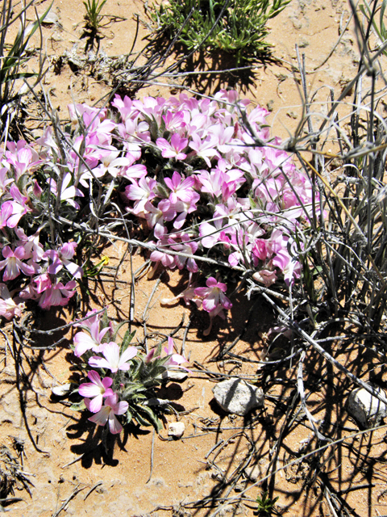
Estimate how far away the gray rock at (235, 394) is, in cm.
43.6
